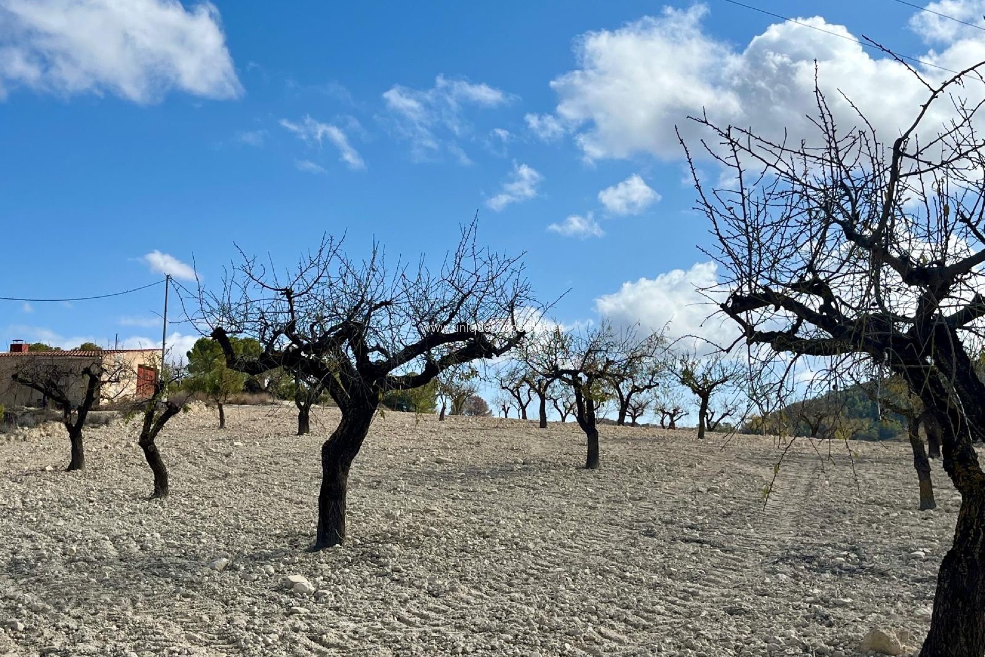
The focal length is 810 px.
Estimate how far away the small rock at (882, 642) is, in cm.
586.3
